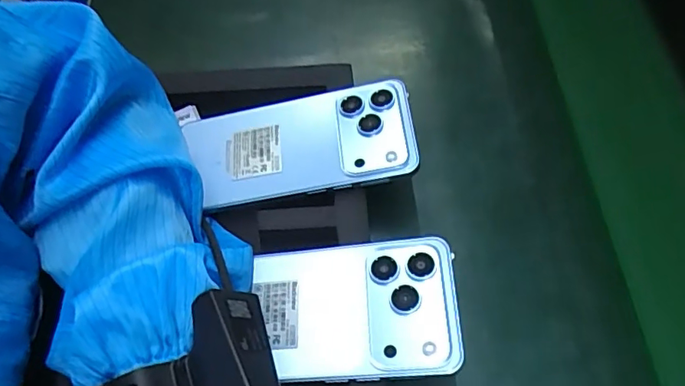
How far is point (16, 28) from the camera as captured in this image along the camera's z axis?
257 millimetres

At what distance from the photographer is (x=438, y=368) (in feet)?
0.891

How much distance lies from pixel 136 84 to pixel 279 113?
101 millimetres

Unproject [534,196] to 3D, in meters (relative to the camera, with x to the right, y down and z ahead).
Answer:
(0.132, 0.002, 0.374)

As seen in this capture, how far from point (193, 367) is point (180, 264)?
0.054m

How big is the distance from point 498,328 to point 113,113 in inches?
10.50

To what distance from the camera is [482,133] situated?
0.404 metres

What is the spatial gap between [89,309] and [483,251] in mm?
247

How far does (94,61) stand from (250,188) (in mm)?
121

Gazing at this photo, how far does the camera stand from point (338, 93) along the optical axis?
367mm

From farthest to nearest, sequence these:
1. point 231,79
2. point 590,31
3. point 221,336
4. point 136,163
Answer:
point 590,31
point 231,79
point 136,163
point 221,336

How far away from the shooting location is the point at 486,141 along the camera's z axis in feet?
1.308

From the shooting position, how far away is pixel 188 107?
1.272 ft

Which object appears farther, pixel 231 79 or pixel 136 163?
pixel 231 79

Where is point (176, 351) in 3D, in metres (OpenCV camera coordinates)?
(-0.083, 0.079, 0.259)

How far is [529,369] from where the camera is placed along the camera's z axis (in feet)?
1.065

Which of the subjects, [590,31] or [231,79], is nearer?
[231,79]

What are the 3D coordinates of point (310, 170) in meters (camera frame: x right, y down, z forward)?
(-0.021, -0.014, 0.345)

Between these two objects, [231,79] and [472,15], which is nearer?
[231,79]

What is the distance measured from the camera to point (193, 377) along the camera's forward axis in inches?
9.45

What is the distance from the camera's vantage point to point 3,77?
23.8 cm

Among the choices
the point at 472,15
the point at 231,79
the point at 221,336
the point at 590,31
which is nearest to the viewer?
the point at 221,336

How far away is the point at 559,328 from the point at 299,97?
0.227 metres
